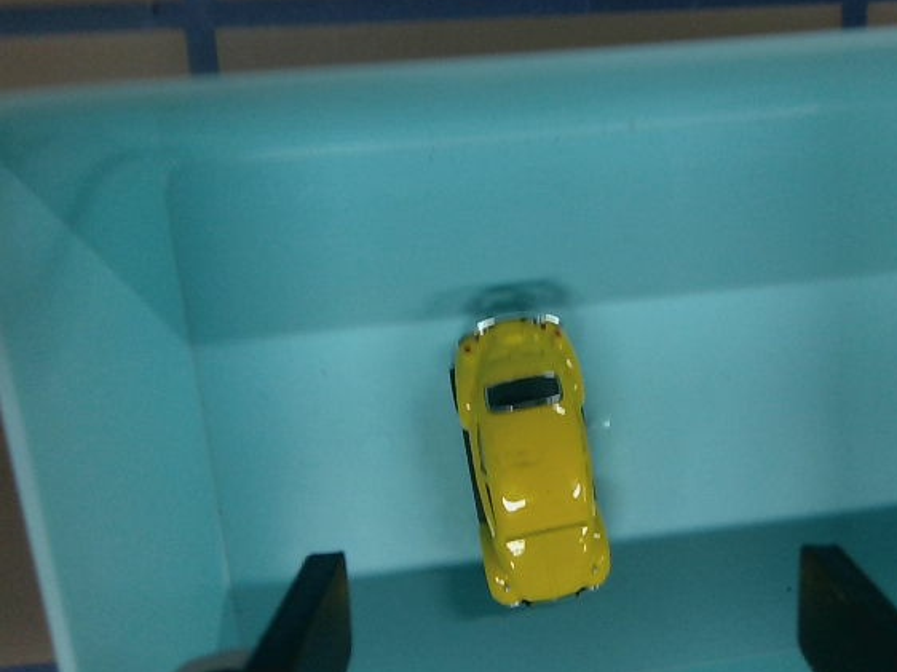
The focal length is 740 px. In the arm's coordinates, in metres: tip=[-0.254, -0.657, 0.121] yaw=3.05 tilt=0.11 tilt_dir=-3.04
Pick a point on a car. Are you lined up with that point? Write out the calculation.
Car: at (516, 374)
Spot straight below the gripper: (524, 454)
Gap right in the image ≈ -0.002 m
Gap up in the image ≈ 0.026 m
Image right, in the arm's axes = (cos(yaw), sin(yaw)) = (cos(3.05), sin(3.05)) = (-0.996, 0.091)
Image up, in the arm's axes = (-sin(yaw), cos(yaw)) = (-0.091, -0.996)
Move = gap right × image right + gap up × image up = -0.002 × (-0.996, 0.091) + 0.026 × (-0.091, -0.996) = (0.000, -0.026) m
New position = tip + move = (-0.254, -0.657) + (0.000, -0.026) = (-0.254, -0.683) m
Distance to move = √(0.000² + (-0.026)²) = 0.026 m
Lined up (within 0.02 m)? 0.026 ≥ 0.02, so no
